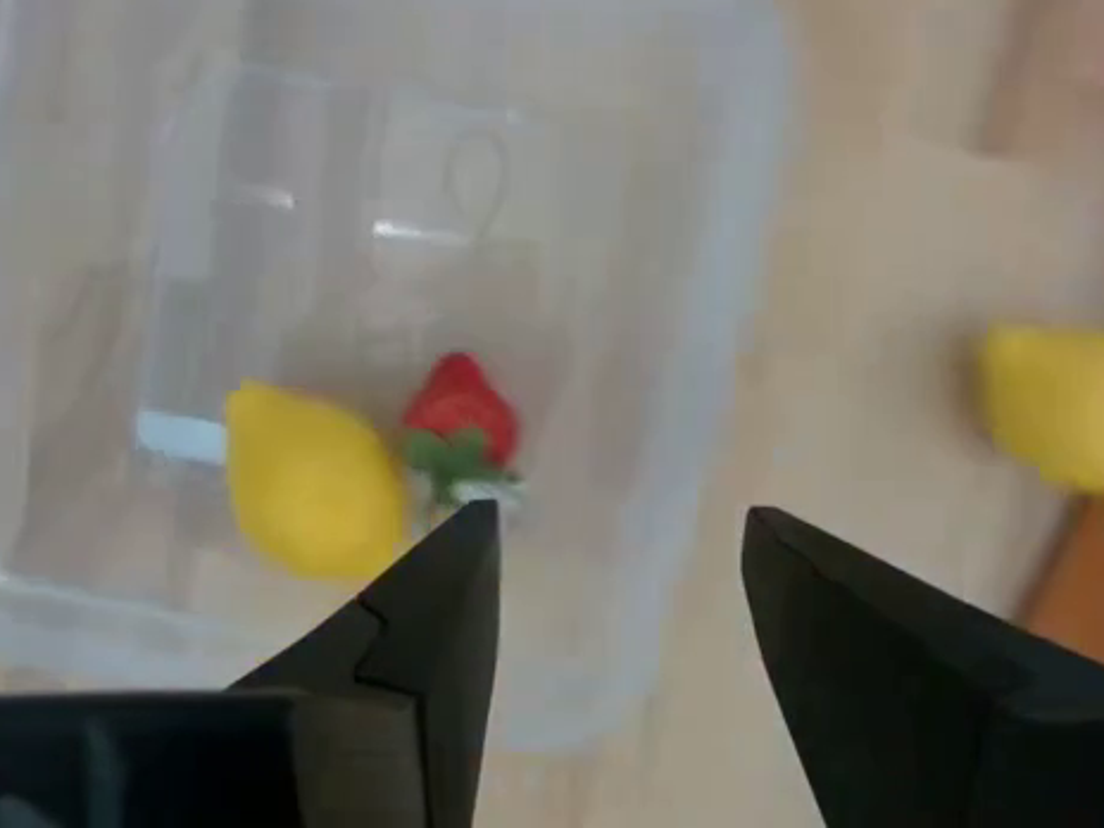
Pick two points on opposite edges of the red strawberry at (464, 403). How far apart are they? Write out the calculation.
Physical size ≈ 2.7 cm
Edges: (424, 386), (520, 427)
Apparent size = √((520 - 424)² + (427 - 386)²) = 104 px
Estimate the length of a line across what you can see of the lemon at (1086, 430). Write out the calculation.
Physical size ≈ 4.5 cm
Edges: (1086, 331), (1086, 491)
Apparent size = 491 - 331 = 160 px
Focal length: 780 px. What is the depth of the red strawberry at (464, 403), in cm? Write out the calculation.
Depth = focal length × physical size / apparent size = 780 × 2.7 / 104 = 20.2 cm
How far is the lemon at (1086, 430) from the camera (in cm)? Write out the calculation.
Depth = focal length × physical size / apparent size = 780 × 4.5 / 160 = 21.9 cm
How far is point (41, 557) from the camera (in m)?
0.23
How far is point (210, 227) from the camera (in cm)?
21.9
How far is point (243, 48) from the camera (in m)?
0.21
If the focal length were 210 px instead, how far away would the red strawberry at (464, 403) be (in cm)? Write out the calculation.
Depth = focal length × physical size / apparent size = 210 × 2.7 / 104 = 5.5 cm
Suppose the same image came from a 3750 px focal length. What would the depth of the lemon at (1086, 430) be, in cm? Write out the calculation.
Depth = focal length × physical size / apparent size = 3750 × 4.5 / 160 = 105.5 cm
